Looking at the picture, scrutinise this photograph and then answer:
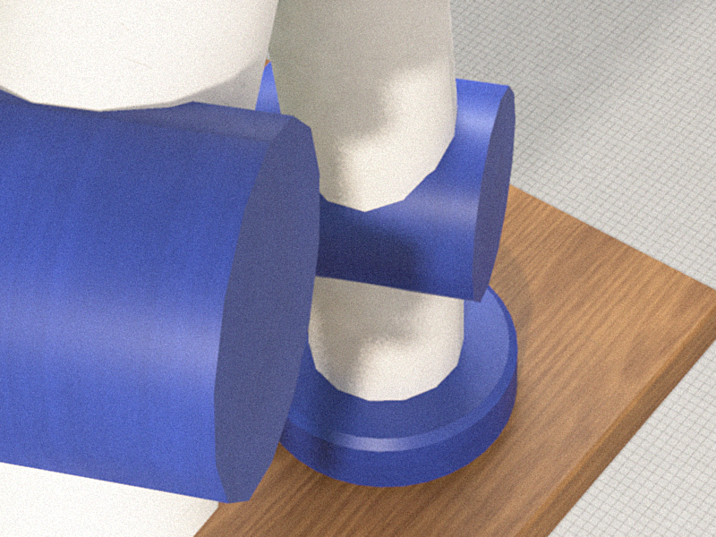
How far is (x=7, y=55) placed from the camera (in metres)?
0.520

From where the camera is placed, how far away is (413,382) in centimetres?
99.7

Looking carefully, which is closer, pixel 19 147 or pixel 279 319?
pixel 19 147

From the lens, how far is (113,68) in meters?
0.511

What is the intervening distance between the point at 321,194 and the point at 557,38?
5.572 feet

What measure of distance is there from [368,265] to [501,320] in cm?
13.2

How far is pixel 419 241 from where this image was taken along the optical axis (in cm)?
90.3

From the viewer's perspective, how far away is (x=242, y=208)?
1.582 ft

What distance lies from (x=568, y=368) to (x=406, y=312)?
0.422 feet

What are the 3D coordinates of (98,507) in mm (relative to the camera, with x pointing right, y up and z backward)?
(-63, -58, -536)

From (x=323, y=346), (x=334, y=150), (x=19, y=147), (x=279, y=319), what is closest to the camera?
(x=19, y=147)

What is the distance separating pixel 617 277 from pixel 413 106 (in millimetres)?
274

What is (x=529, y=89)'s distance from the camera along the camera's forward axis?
2.515 metres

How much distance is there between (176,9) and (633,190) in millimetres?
1914

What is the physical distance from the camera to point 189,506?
555 mm

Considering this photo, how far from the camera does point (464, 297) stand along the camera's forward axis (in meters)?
0.925

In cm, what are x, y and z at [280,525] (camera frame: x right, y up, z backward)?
(-3.5, -11.7, -100.2)

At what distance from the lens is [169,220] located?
484 mm

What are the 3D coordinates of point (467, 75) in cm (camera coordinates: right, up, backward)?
(12.6, 22.1, -253.3)

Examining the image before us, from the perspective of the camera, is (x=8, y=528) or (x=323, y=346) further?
(x=323, y=346)

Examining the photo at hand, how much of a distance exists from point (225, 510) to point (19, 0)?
20.26 inches

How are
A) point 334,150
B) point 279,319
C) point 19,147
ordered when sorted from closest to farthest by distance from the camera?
point 19,147, point 279,319, point 334,150

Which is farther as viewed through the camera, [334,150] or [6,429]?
[334,150]
